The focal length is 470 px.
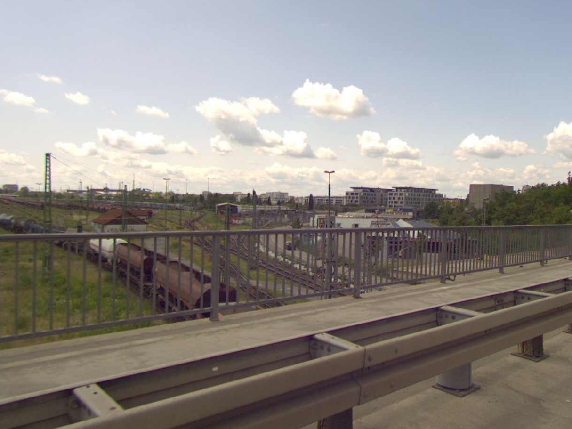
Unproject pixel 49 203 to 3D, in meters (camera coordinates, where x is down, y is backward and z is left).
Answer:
(-1.19, -53.02, 26.00)

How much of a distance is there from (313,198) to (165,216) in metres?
25.1

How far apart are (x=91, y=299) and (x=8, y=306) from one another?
6.80 m

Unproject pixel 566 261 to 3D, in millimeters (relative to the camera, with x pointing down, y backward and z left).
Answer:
(1233, -12447, -7701)

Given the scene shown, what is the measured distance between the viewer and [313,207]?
63.3 meters

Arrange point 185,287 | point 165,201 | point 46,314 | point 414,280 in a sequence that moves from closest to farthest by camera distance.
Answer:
point 414,280, point 185,287, point 46,314, point 165,201

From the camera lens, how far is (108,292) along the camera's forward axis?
4497cm

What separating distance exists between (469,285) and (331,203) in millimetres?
34331

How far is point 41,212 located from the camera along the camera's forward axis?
173 ft

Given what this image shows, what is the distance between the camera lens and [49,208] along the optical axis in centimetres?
5303

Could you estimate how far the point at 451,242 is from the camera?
27.3ft

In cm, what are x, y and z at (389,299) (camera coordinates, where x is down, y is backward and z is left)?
(841, -4747, -1063)

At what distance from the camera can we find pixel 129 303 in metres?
41.4

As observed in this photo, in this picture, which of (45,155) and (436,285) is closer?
(436,285)

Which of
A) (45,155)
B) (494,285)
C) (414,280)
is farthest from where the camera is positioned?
(45,155)

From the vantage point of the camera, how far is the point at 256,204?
6787 cm

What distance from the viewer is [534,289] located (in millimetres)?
7885

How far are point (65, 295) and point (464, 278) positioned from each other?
4408 cm

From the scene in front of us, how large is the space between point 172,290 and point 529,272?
31.8 meters

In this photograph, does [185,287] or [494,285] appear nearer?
[494,285]

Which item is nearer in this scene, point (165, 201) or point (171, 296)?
point (171, 296)

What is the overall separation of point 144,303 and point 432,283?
127ft

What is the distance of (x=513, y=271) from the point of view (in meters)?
10.1
